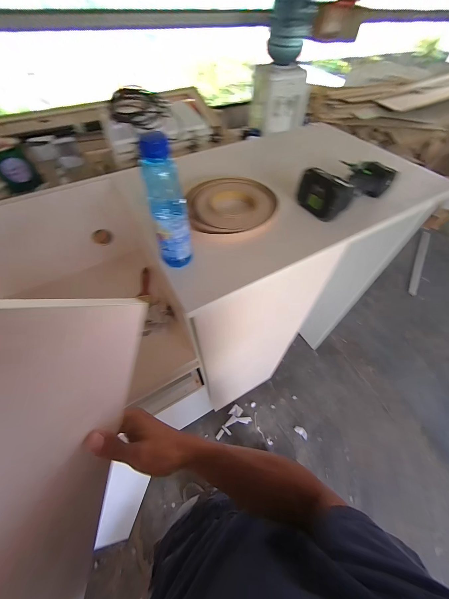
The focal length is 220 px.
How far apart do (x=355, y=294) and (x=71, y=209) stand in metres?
1.203

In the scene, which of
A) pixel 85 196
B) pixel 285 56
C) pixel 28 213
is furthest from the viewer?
pixel 285 56

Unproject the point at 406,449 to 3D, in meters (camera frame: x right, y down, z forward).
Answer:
(0.978, 0.807, 1.200)

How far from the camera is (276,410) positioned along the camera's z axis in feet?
4.294

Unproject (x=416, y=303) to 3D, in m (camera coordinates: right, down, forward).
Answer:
(1.386, 0.032, 1.615)

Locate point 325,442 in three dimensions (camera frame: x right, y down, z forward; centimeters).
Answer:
(55.1, 78.1, 121.8)

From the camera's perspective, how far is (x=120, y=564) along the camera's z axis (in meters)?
0.965

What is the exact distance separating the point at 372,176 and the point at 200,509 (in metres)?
0.842

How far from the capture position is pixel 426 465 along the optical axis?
1.151 metres

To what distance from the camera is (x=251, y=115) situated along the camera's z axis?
1533 millimetres

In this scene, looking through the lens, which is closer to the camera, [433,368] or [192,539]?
[192,539]

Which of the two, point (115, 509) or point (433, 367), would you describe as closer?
point (115, 509)

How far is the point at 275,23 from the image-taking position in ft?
4.044

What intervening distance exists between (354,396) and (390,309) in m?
0.746

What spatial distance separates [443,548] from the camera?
0.967 m

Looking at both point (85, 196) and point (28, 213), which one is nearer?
point (28, 213)

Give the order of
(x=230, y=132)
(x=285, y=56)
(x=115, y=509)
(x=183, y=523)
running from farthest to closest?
(x=230, y=132), (x=285, y=56), (x=115, y=509), (x=183, y=523)

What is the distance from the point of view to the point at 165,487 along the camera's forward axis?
1.115 meters

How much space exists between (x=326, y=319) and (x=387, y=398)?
0.612 metres

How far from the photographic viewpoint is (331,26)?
4.572 feet

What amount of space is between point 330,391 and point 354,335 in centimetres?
43.2

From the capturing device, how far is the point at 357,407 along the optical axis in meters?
1.332

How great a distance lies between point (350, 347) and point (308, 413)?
55.2 cm
